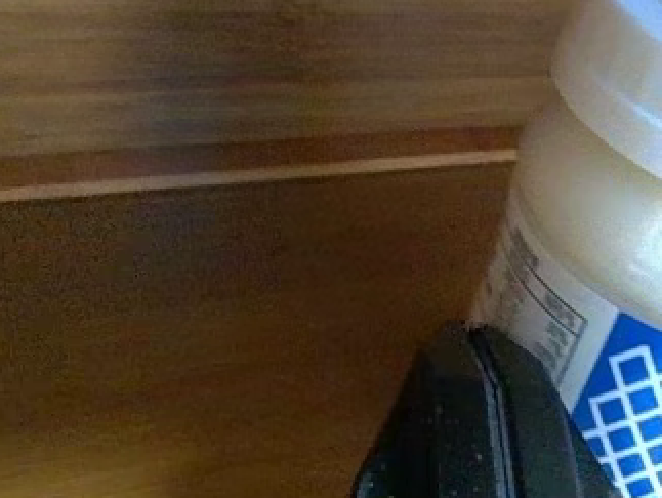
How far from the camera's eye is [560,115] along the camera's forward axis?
9.5 centimetres

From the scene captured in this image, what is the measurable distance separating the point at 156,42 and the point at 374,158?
6.8cm

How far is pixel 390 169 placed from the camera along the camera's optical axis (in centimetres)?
23.3

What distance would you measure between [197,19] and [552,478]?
6.26 inches

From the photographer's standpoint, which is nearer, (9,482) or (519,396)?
(519,396)

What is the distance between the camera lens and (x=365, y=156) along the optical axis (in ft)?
0.770

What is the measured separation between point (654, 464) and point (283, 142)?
0.511 feet

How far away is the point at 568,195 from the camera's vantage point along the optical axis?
0.092 meters

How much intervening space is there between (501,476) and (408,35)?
0.171m

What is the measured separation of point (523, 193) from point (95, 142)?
14.4 cm

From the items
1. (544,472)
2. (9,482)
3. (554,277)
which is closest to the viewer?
(544,472)

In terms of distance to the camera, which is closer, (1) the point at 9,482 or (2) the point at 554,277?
(2) the point at 554,277

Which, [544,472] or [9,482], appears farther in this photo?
[9,482]

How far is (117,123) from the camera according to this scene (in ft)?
0.702

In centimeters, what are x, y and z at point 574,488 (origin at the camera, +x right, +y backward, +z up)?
(2.3, -7.4, -2.3)

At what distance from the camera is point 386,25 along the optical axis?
8.66 inches

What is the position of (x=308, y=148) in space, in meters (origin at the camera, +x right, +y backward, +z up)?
(-0.006, -0.233, 0.028)

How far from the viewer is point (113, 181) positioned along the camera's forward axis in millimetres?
214

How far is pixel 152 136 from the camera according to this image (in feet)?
0.720

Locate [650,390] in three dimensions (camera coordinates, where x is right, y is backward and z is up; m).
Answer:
(0.038, -0.092, -0.017)

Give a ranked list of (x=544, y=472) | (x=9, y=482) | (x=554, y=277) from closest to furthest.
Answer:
(x=544, y=472) → (x=554, y=277) → (x=9, y=482)

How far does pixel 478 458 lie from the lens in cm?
7.4

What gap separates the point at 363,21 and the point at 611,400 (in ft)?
0.485
